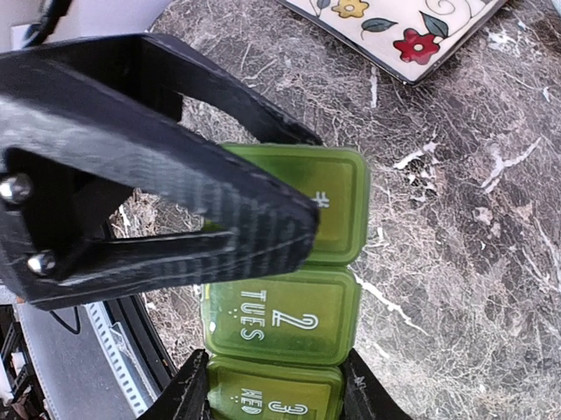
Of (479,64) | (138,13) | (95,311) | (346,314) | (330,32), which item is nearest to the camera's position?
(346,314)

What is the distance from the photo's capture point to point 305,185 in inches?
2.72

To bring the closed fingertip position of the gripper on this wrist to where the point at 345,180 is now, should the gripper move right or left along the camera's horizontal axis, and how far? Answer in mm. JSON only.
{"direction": "right", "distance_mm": 16}

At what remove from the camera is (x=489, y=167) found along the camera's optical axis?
185mm

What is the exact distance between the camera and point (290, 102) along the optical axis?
265mm

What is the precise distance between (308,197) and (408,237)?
176 mm

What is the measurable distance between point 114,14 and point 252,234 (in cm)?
50.8

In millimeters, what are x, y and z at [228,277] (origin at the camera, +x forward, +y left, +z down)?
(67, 10, 15)

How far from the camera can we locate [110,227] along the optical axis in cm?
36.2

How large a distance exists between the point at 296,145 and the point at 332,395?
0.218ft

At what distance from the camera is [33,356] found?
1.575 feet

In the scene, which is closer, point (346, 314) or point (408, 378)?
point (346, 314)

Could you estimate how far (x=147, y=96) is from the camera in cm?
9.6

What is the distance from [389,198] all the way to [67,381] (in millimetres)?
594

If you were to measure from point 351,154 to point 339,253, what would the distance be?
0.076 ft

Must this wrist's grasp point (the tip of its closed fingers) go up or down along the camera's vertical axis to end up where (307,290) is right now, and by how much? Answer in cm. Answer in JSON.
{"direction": "up", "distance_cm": 3.3}

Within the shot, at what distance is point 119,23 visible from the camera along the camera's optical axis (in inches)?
15.04

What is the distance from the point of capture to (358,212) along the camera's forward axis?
2.66 inches

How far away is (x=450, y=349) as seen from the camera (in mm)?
183

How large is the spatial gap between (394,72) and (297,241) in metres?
0.206

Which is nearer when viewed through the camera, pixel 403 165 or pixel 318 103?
pixel 403 165

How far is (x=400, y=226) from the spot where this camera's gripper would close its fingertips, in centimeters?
15.8

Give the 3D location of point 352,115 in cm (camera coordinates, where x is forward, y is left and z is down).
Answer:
(23.8, -6.8, -8.0)

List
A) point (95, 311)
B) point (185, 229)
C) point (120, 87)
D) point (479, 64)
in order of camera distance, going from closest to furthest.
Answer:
point (120, 87), point (479, 64), point (185, 229), point (95, 311)

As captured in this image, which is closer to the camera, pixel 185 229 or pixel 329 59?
pixel 329 59

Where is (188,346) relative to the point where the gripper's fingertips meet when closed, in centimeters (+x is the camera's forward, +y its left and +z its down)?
(19.3, 8.8, 9.2)

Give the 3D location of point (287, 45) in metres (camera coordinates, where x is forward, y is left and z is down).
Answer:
(0.273, -0.016, -0.167)
